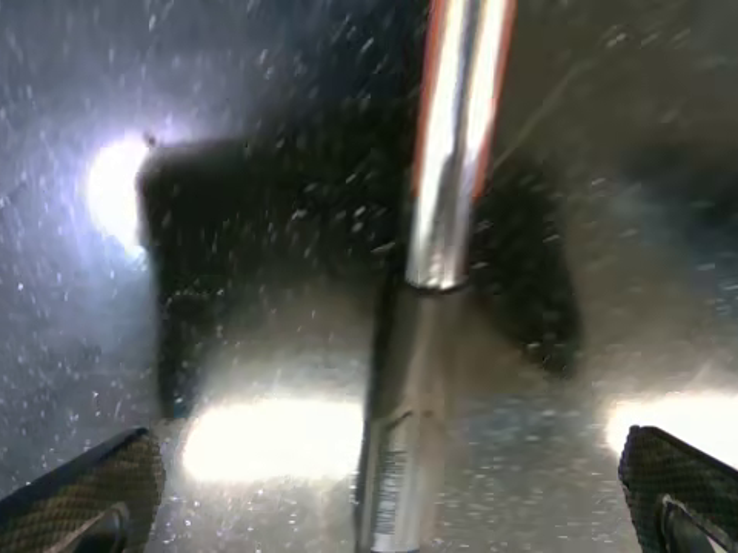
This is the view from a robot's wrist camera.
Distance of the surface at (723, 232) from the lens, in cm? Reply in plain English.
The camera is separated from the surface at (723, 232) by 9.3 cm.
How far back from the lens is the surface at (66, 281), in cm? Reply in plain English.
The surface at (66, 281) appears at a camera distance of 9.3 cm.
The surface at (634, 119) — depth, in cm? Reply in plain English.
The z-distance from the camera to the surface at (634, 119) is 8.4 cm.
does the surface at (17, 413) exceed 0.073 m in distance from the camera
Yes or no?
yes
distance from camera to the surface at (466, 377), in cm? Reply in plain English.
From where the picture was taken, the surface at (466, 377) is about 10.5 cm away.
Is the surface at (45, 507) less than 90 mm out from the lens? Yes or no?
yes
